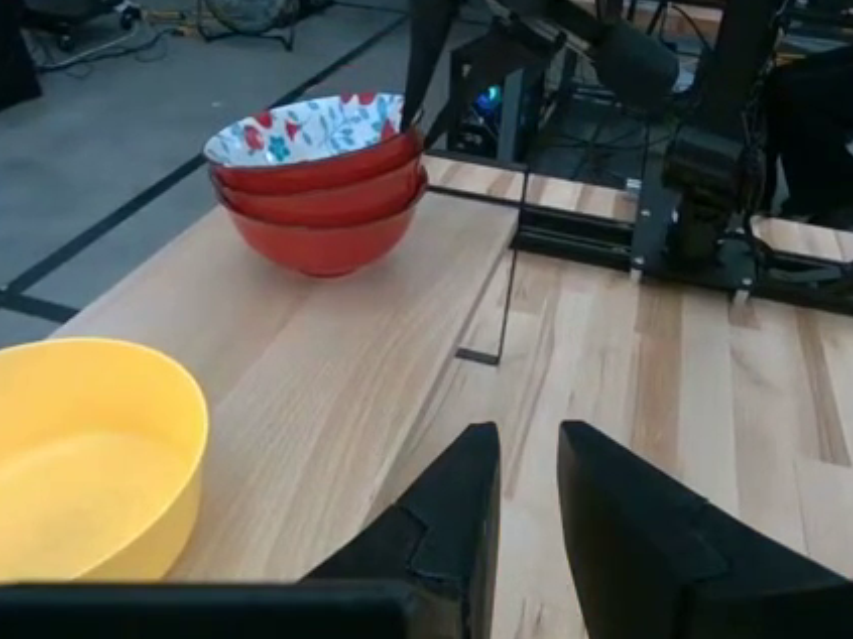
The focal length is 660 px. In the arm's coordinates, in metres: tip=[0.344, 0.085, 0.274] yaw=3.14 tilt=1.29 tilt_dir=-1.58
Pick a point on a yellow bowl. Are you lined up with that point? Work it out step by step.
Yellow bowl: at (15, 476)
Going straight down, the gripper lands: below the image
Error right in the image ~ -0.189 m
Error up in the image ~ 0.097 m
Image right, in the arm's axes = (cos(yaw), sin(yaw)) = (cos(3.14), sin(3.14)) = (-1.000, 0.002)
Image up, in the arm's axes = (-sin(yaw), cos(yaw)) = (-0.002, -1.000)
Move = error right * image right + error up * image up = -0.189 * (-1.000, 0.002) + 0.097 * (-0.002, -1.000) = (0.189, -0.097) m
Target = tip + move = (0.344, 0.085) + (0.189, -0.097) = (0.533, -0.012) m
Length of the move = sqrt(0.189**2 + (-0.097)**2) = 0.212 m
Lined up (within 0.02 m)? 0.212 >= 0.02, so no
